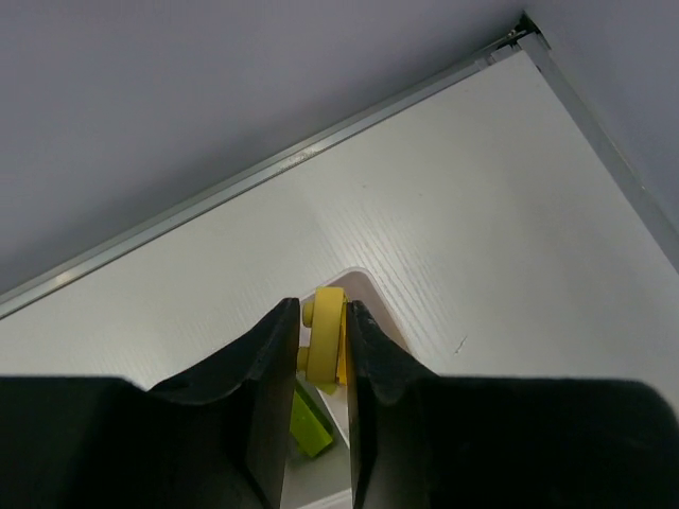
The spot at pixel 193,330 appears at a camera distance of 321 mm.
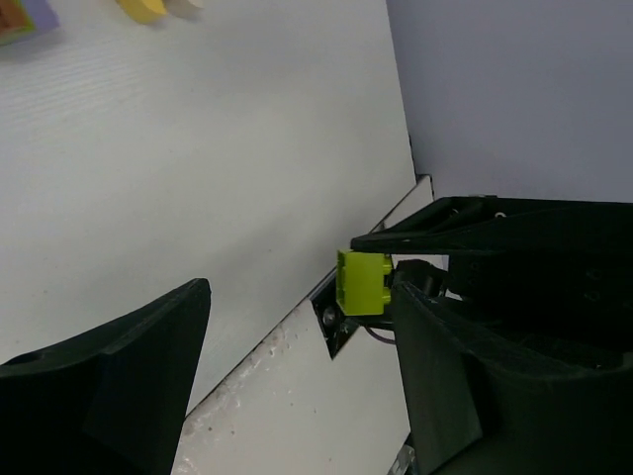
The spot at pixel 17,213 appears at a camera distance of 272 mm.
